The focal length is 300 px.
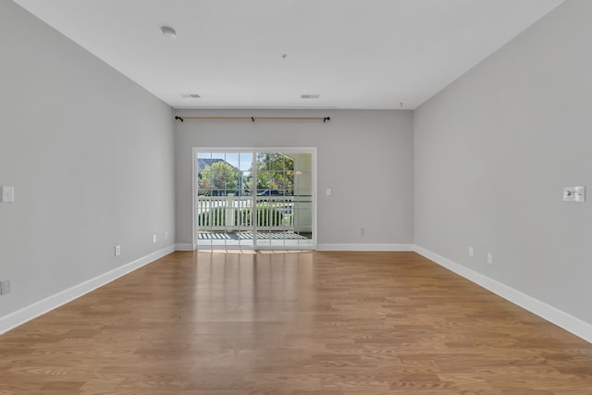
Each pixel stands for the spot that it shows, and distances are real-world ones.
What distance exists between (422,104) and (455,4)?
3.03 metres

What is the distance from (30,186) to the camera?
8.71 ft

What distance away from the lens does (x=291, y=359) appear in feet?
6.61

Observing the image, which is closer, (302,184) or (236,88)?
(236,88)

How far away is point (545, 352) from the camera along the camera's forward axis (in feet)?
6.91

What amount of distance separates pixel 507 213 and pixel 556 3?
196 centimetres

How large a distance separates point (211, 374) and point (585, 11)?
3829 millimetres

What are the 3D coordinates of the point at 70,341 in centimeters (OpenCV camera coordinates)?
(-171, 109, 225)

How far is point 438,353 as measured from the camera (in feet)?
6.85

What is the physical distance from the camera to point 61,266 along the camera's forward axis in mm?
3000

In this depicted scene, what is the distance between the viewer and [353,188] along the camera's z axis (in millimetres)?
5852

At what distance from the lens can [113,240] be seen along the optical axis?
152 inches

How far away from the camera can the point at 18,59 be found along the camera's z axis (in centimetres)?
254

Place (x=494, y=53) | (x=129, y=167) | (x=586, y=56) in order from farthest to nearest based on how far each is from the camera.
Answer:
(x=129, y=167) → (x=494, y=53) → (x=586, y=56)

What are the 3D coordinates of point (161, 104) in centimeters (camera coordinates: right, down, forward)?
(-239, -164, 527)

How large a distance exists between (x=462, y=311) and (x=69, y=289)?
398 centimetres

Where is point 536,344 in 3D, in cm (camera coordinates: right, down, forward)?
(180, 110, 222)

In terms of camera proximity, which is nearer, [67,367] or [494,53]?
[67,367]

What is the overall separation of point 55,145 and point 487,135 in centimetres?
475

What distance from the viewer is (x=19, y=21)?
2.56 meters

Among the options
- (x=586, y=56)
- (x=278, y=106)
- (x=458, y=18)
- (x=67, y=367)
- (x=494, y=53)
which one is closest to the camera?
(x=67, y=367)

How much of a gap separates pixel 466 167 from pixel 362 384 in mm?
3363

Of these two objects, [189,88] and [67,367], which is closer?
[67,367]
